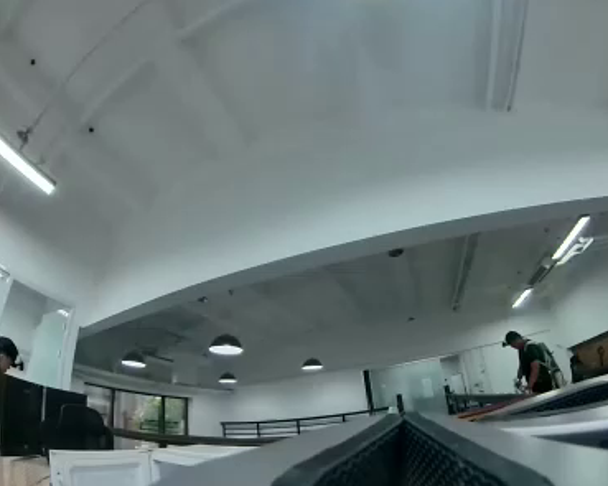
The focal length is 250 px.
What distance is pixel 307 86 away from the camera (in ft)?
7.73

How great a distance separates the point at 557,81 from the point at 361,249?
2.62 metres

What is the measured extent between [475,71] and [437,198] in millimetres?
1517

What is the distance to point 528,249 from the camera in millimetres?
3346

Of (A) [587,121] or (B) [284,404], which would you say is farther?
(B) [284,404]

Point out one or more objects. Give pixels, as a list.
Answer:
- microwave (111,475)

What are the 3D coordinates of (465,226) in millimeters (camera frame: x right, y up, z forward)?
(1036, 145, 1411)

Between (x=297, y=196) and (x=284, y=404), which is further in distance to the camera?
(x=284, y=404)

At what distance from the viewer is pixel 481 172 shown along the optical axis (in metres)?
1.50

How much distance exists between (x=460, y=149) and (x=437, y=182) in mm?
441

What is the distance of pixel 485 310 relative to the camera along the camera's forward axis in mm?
4816

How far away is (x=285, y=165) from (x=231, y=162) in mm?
870

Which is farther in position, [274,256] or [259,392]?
[259,392]

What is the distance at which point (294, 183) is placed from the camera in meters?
2.27

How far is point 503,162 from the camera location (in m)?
1.47

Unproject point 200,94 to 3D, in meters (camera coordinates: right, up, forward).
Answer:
(-1.129, 1.509, 2.547)

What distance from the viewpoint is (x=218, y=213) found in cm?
256.4

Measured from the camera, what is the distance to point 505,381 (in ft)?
12.28
